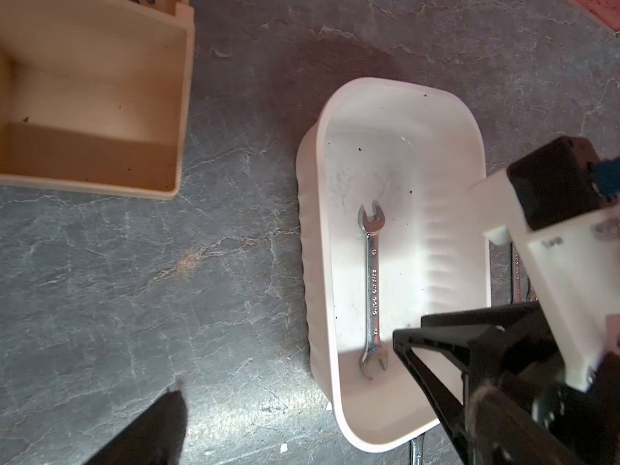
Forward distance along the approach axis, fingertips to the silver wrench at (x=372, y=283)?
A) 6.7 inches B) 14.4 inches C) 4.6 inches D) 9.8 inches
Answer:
A)
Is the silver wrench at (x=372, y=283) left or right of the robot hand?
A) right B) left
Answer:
A)
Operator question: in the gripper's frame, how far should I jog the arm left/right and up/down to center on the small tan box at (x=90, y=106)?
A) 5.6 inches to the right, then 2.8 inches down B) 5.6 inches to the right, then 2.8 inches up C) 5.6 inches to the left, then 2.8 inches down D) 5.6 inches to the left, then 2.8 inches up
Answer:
D)
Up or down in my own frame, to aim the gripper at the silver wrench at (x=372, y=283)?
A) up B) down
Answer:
B)
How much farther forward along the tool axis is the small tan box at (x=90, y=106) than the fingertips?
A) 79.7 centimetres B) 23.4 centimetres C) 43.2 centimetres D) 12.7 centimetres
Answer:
D)
